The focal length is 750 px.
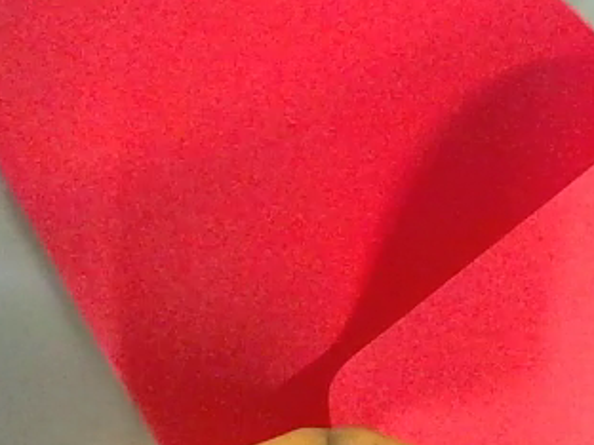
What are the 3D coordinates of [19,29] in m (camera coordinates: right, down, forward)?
(-0.036, -0.025, 0.098)

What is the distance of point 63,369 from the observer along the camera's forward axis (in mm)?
94

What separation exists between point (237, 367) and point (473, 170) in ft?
0.160

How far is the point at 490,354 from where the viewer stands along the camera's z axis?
4.31 inches

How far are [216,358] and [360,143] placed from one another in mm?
38

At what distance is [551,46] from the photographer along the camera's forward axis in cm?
12.9

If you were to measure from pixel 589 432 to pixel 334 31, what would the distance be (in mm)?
74

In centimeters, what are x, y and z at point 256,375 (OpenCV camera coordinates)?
(-0.5, 2.0, 10.1)

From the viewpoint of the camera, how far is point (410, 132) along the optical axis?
0.116 metres

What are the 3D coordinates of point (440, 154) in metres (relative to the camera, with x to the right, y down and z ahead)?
(0.023, -0.011, 0.117)

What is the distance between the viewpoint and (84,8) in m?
0.101

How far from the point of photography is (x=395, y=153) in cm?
11.4

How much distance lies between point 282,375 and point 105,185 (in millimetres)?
34

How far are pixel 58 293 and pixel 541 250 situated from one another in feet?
0.236

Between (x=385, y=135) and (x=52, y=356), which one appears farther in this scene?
(x=385, y=135)

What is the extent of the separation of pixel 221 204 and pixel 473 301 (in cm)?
4.0

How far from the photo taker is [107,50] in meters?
0.101

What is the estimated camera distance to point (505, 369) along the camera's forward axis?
0.360 feet

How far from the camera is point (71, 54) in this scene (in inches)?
3.92
